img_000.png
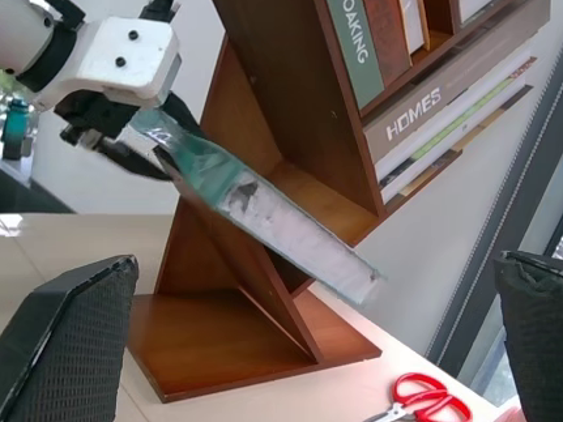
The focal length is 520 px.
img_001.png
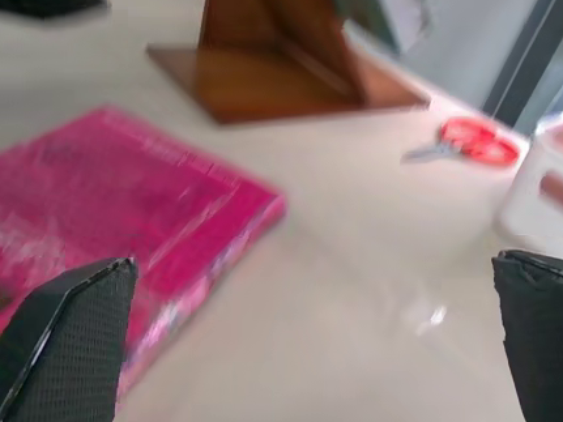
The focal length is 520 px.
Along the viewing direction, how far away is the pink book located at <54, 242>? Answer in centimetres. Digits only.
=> 26.7
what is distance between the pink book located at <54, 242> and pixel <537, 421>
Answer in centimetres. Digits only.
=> 24.3
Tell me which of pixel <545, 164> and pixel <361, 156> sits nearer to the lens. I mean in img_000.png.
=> pixel <361, 156>
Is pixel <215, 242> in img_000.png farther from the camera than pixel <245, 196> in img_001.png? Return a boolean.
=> True
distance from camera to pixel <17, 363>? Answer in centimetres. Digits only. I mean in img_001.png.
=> 6.3
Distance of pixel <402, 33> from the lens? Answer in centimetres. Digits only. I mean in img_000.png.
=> 40.8
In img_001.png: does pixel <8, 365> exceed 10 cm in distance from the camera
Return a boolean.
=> False
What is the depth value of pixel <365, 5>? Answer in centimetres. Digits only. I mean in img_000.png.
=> 37.2
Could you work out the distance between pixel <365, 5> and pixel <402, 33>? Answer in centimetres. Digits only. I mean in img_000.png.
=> 5.1
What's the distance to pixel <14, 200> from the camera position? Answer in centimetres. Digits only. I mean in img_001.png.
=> 28.5
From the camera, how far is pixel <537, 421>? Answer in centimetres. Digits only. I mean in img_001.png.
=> 8.6
